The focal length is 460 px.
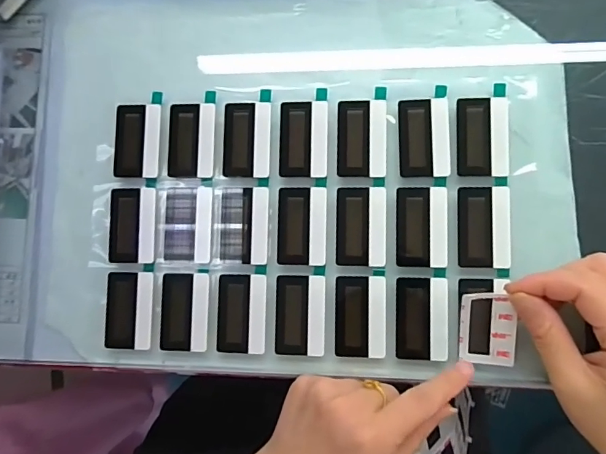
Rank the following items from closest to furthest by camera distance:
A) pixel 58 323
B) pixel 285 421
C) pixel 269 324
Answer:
pixel 285 421, pixel 269 324, pixel 58 323

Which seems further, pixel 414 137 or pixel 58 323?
pixel 58 323

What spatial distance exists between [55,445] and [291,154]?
0.560m

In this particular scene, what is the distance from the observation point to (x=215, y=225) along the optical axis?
1.091 feet

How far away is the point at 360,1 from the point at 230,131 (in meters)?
0.137

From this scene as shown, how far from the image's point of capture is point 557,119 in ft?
1.013

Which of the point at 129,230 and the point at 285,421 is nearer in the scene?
the point at 285,421

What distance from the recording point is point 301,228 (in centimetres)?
32.5

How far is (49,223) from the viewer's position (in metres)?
0.361

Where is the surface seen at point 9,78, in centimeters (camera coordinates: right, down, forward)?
(-22.7, -11.6, 37.3)

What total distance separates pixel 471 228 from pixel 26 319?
0.332m

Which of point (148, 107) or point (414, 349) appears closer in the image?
point (414, 349)

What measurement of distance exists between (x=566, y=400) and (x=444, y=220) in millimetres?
127

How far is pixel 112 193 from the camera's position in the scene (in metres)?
0.346

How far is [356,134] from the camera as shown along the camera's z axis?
0.323 m

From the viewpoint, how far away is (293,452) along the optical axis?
0.908 feet

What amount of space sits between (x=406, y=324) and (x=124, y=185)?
224 millimetres

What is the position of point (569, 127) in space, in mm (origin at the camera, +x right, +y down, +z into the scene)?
(182, -68, 307)

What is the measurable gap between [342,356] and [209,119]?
19.4 centimetres

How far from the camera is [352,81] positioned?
1.082 ft

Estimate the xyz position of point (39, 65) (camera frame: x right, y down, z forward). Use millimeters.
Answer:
(-205, -126, 374)

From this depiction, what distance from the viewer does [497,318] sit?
0.284m

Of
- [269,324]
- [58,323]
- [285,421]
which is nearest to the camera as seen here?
[285,421]
